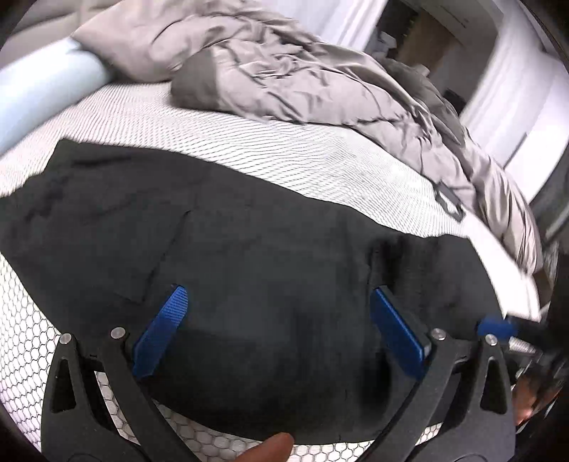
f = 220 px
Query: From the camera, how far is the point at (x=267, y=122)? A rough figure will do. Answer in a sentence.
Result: I'd estimate 0.42 metres.
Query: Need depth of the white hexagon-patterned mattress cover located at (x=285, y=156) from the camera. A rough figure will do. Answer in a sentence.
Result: It's roughly 0.35 metres from the lens.
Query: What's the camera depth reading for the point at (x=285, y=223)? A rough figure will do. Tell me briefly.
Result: 0.22 metres or so.
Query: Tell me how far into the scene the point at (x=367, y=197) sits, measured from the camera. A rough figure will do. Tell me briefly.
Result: Roughly 0.36 metres.
